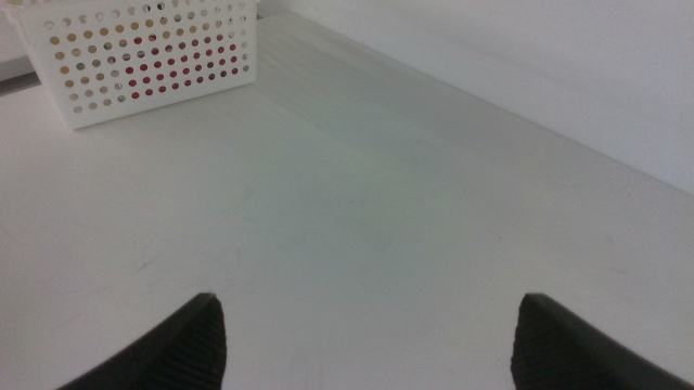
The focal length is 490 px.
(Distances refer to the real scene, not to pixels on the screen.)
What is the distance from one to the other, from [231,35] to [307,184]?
0.764ft

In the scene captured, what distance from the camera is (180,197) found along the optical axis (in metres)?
0.495

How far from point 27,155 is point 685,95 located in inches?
27.26

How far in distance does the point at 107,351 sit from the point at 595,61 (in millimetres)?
554

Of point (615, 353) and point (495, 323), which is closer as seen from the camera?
point (615, 353)

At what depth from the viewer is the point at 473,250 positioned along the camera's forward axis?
446 millimetres

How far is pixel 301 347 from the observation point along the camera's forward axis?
14.59 inches

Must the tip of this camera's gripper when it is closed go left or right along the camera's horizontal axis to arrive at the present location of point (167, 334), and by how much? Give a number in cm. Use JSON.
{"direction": "left", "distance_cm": 4.1}

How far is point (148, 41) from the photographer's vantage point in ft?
1.798

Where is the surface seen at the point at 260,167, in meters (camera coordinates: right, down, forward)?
(-0.094, -0.029, 0.533)

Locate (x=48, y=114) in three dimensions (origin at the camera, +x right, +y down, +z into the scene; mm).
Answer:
(-366, -98, 603)

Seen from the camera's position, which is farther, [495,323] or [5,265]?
[5,265]

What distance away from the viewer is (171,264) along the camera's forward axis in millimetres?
428

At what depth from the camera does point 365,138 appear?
1.900ft

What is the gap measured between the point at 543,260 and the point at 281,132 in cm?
32.0

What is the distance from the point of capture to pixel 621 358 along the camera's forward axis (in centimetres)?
8.5

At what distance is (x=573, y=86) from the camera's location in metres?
0.575

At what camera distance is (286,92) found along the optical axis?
0.656 meters

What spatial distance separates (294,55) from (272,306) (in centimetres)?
45.6

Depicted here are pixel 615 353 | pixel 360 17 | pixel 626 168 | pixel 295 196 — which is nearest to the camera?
pixel 615 353

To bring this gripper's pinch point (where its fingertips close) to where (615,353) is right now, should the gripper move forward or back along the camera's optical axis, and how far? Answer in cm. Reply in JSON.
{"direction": "back", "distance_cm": 3.2}

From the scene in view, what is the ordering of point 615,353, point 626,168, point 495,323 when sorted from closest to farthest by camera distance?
point 615,353, point 495,323, point 626,168

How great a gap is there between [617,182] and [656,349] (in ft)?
0.686

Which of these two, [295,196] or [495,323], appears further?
[295,196]

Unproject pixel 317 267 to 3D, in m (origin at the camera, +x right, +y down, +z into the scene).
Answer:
(-0.026, 0.064, 0.429)

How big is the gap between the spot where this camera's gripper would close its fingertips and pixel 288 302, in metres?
0.293

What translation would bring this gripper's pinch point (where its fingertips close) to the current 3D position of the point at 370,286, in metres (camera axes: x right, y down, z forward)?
(0.013, 0.047, 0.297)
